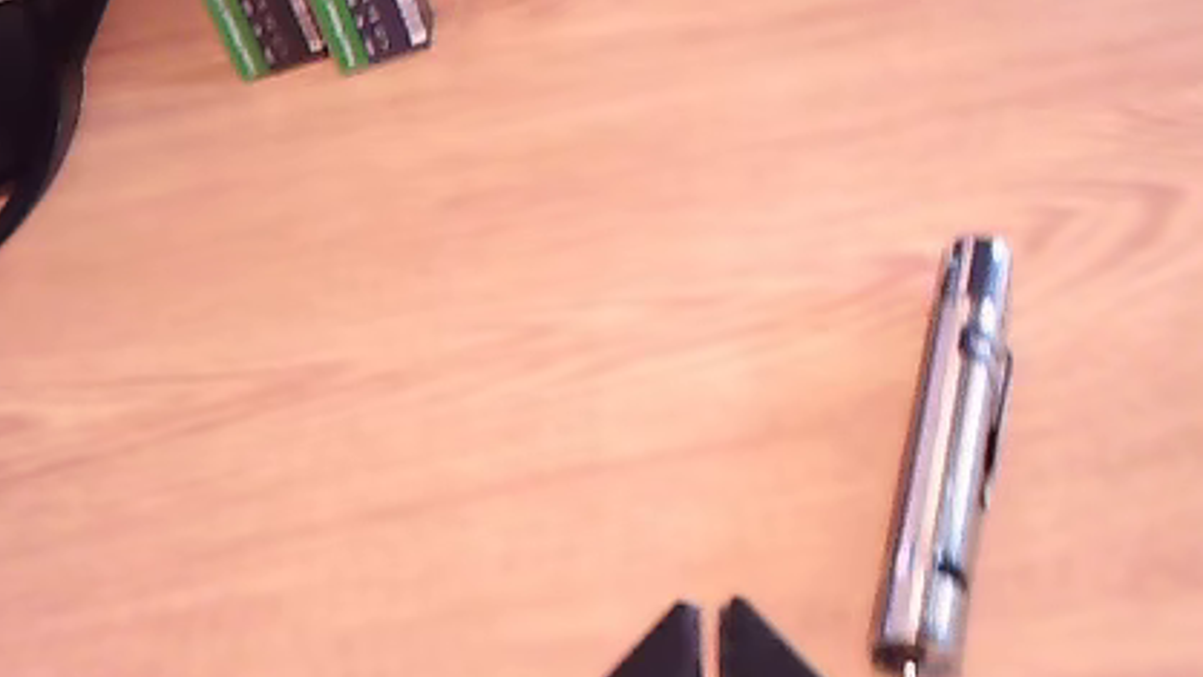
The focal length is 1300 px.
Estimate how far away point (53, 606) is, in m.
0.286
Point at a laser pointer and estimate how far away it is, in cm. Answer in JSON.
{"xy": [948, 459], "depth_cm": 25.6}
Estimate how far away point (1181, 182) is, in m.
0.324
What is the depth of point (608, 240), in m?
0.345
